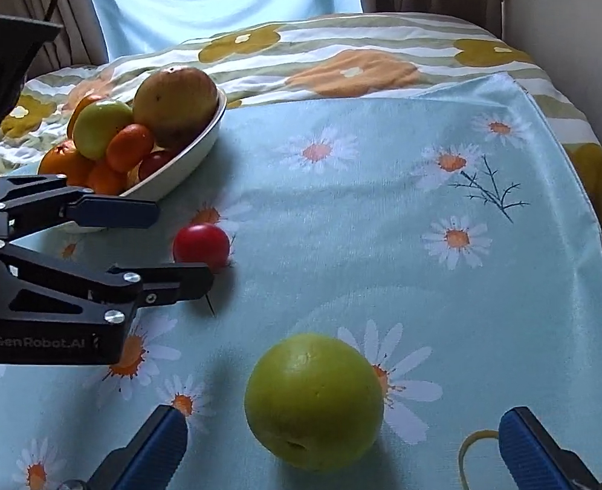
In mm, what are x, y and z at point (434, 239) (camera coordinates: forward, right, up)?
(201, 75, 4)

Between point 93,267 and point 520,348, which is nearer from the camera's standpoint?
point 520,348

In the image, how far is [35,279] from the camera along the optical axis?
117mm

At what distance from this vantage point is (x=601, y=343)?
12.8cm

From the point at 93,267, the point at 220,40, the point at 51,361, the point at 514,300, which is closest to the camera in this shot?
the point at 51,361

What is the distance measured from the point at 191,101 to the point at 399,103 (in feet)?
0.572

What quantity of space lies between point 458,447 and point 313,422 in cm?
7.1

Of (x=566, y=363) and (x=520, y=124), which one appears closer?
(x=566, y=363)

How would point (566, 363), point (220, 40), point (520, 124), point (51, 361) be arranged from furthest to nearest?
point (220, 40) > point (520, 124) > point (566, 363) > point (51, 361)

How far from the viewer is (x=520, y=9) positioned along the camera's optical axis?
901 mm

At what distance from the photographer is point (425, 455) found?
128 millimetres

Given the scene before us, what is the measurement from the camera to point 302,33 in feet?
3.146

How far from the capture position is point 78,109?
11.73 inches

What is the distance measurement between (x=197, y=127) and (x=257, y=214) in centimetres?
9.8

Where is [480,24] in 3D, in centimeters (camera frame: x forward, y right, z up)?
(109.9, 62.9, 86.4)

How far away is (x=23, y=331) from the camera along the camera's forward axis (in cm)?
9.2

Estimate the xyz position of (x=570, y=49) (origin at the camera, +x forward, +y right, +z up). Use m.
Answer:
(0.700, 0.686, 0.569)

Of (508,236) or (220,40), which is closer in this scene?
(508,236)

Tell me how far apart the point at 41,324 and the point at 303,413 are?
0.090m

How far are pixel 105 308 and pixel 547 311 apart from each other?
0.654 feet

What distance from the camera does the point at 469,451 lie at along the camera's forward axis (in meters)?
0.125

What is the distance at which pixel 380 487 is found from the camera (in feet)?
0.404

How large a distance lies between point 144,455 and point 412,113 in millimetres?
303
